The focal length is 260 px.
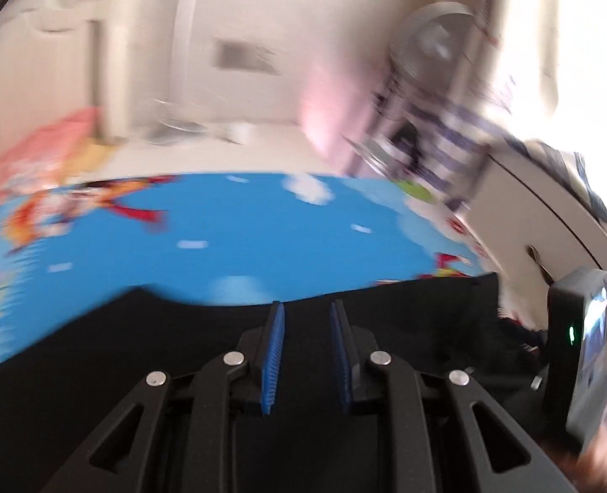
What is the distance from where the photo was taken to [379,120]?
0.674 metres

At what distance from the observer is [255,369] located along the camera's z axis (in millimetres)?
70

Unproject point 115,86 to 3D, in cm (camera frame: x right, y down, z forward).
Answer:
(-52.7, -44.5, 47.0)

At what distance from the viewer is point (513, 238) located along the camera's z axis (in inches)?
12.74

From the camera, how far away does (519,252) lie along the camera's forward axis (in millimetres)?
312

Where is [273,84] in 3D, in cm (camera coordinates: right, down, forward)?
(-9.3, -49.3, 67.2)

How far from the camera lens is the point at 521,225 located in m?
0.306

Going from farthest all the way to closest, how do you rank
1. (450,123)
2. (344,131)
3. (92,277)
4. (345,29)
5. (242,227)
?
(344,131) > (345,29) > (450,123) > (242,227) > (92,277)

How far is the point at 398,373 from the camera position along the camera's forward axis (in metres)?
0.063

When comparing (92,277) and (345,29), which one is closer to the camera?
(92,277)

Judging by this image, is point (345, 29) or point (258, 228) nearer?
point (258, 228)

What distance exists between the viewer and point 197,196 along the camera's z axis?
12.13 inches

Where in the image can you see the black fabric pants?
(98, 347)

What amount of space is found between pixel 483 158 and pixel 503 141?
0.060m

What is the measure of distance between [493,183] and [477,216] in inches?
2.81

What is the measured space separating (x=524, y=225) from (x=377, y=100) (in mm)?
551

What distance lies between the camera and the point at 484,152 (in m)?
0.365

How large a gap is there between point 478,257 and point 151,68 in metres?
0.912
